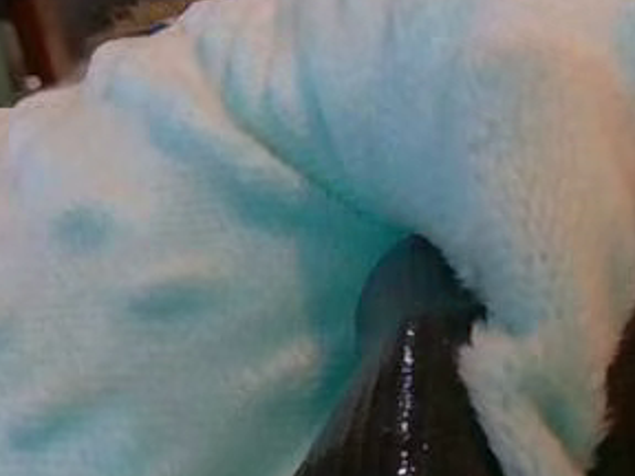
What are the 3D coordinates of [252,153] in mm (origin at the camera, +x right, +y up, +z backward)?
(-8, 10, -112)

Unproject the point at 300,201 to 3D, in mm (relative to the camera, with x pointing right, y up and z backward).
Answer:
(-2, 4, -107)

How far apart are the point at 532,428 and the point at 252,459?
4.6 centimetres

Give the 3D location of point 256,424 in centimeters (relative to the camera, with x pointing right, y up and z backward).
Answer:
(-0.6, -2.1, -10.2)

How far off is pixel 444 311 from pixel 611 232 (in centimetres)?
1.5

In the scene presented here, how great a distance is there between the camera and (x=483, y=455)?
61mm

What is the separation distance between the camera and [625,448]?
61 mm

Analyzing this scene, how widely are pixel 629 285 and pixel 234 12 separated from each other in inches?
3.21

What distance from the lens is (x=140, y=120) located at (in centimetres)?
12.5

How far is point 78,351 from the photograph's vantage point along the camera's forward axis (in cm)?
10.6

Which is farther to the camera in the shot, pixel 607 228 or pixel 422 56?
pixel 422 56

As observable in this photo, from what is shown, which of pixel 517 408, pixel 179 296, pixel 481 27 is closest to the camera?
pixel 517 408

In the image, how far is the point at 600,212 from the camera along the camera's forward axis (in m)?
0.068

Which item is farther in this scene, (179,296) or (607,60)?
(179,296)

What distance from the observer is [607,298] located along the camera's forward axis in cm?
6.5

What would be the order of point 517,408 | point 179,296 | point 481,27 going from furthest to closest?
point 179,296 > point 481,27 > point 517,408

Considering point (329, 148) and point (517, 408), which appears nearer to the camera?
point (517, 408)

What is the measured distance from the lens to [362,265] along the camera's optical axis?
0.103 metres

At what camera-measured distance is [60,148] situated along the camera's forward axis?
130 millimetres

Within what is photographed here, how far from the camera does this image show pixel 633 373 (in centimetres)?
6.4

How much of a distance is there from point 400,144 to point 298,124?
0.020 metres

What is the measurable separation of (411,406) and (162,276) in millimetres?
53

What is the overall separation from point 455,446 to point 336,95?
0.052 metres
